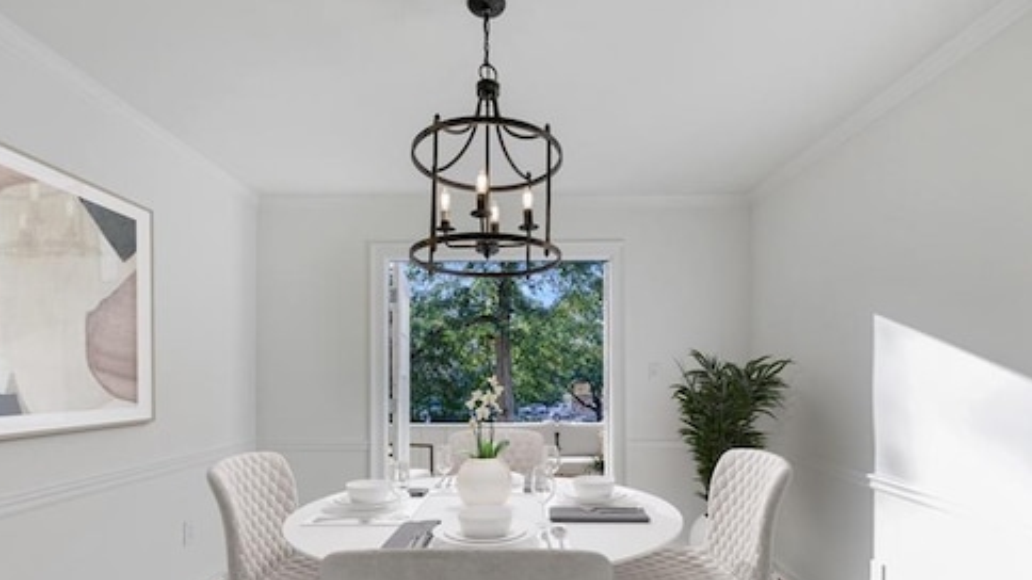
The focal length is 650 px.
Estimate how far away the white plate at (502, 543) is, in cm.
163.0
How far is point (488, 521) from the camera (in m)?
1.65
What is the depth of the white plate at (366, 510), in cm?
201.8
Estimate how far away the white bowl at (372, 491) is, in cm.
202.3
